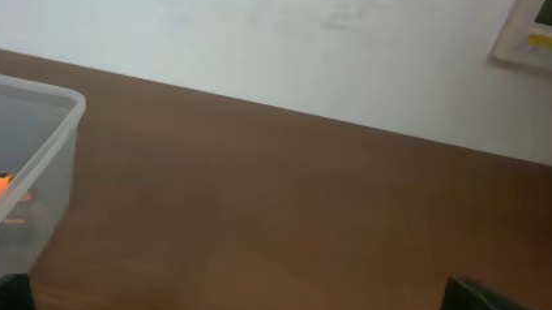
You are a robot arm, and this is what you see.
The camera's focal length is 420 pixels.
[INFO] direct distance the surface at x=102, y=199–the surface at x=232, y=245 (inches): 5
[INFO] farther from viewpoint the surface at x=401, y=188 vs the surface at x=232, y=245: surface at x=401, y=188
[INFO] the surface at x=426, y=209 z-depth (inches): 19
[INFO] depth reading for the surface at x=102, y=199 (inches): 14
